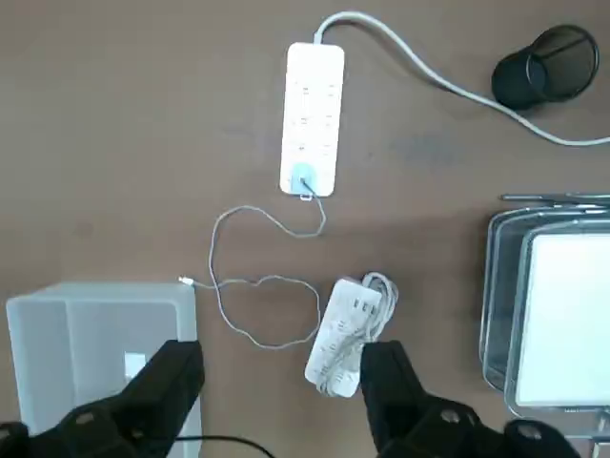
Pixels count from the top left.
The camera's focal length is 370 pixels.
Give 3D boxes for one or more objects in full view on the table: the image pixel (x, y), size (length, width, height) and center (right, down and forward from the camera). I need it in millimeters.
black mesh cup: [562, 61], [96, 92, 82], [320, -217, 503] mm
white power strip: [355, 315], [209, 91, 61], [68, 165, 584] mm

